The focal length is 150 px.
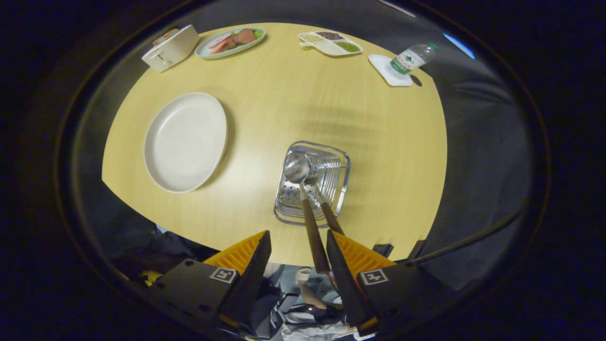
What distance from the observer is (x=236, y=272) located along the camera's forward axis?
65mm

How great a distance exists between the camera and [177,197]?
0.230m

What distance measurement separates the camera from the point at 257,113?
251mm

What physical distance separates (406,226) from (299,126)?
1.207ft

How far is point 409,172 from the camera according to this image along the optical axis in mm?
307

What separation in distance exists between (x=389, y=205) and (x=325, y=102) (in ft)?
0.926

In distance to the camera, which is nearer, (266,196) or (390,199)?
(266,196)

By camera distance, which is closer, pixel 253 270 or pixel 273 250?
pixel 253 270

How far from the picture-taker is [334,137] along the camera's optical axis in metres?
0.275

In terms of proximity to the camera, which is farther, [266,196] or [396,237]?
[396,237]

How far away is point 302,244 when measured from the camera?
27.6cm

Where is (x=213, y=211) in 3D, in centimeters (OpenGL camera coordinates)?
(-17.4, -7.6, -24.6)

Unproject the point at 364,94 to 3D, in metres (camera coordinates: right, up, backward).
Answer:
(0.127, 0.207, -0.282)

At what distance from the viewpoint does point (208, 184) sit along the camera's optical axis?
242mm

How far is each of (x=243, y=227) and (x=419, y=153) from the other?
1.446 ft

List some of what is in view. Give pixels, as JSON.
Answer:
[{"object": "water bottle", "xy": [410, 58]}]

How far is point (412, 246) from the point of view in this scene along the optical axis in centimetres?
33.3

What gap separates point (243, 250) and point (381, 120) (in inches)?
13.81
